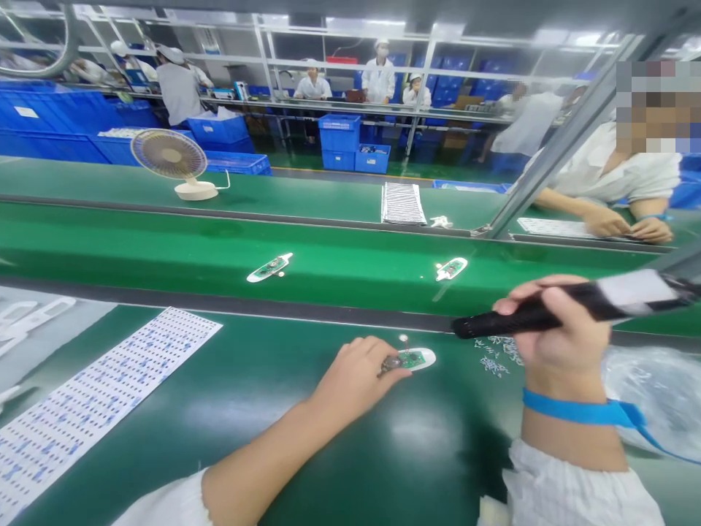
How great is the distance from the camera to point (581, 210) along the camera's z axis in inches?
24.80

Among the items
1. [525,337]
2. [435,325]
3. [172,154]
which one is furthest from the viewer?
[172,154]

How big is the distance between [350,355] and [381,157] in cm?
312.0

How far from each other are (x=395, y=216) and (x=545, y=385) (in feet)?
1.855

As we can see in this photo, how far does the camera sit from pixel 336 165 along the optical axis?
299.9cm

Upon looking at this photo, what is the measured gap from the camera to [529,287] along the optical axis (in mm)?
208

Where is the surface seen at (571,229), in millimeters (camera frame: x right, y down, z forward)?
(671, -136, 630)

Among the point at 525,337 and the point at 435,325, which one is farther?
the point at 435,325

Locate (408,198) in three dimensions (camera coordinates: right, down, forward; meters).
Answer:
(0.193, -0.282, 0.725)

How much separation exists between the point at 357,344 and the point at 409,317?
0.120 m

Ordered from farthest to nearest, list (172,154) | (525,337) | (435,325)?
(172,154)
(435,325)
(525,337)

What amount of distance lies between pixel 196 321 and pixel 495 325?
455 millimetres

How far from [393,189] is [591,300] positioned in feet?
2.341

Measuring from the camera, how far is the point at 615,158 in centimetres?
66.5

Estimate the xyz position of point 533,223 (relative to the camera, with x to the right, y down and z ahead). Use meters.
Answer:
(0.570, -0.165, 0.656)

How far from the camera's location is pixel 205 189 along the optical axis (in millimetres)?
756

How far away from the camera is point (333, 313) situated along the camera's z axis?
40.5cm

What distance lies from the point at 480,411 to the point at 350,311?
1.014 feet

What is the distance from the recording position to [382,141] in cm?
403.7

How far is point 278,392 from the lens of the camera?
1.047 ft

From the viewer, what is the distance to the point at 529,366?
0.713 feet
